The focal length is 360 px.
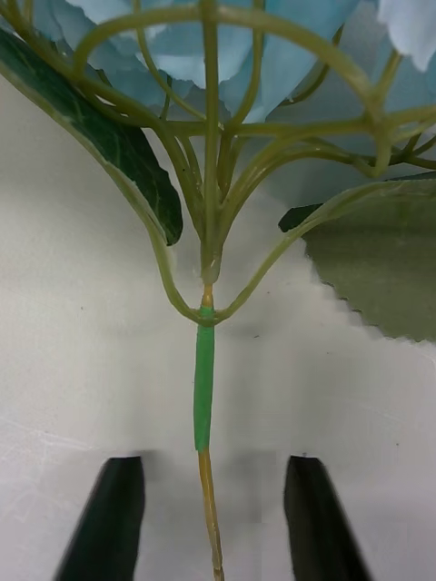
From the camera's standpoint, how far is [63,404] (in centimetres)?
10.7

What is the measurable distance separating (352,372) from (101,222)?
87mm

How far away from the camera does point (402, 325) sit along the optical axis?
0.107 meters

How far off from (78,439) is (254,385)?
5.7 centimetres

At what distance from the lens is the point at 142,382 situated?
107 mm

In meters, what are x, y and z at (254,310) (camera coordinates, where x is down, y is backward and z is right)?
(0.006, -0.106, 0.011)

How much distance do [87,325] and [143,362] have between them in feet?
0.064

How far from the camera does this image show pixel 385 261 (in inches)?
4.08

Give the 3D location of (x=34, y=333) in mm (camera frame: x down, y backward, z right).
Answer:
(13, -104, -53)

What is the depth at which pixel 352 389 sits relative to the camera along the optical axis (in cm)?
10.9

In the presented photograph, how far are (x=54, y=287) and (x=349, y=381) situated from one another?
0.093 m

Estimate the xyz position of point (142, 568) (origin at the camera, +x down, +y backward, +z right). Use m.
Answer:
(0.091, -0.115, -0.024)

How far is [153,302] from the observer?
0.342ft

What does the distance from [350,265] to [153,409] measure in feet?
0.240

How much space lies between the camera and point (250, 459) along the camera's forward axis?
111mm

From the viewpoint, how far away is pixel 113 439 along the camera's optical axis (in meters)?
0.109

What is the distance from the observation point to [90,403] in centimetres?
10.7
